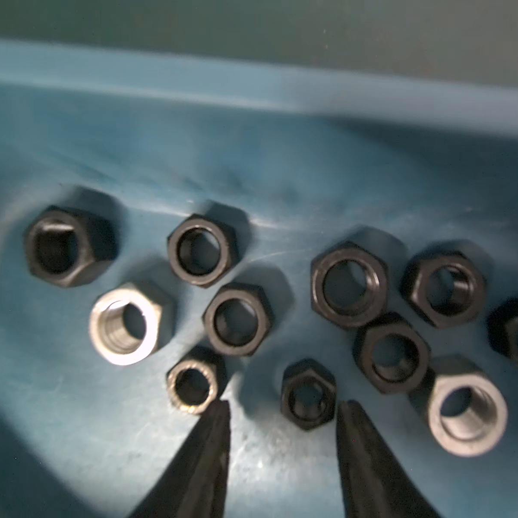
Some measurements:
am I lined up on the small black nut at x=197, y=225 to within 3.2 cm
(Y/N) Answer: N
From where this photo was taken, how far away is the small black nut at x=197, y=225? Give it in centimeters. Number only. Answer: 8.9
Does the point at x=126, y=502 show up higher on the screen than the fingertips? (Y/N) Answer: N
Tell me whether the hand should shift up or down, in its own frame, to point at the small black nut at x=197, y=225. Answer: up
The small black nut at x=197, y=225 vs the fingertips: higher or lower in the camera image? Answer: higher
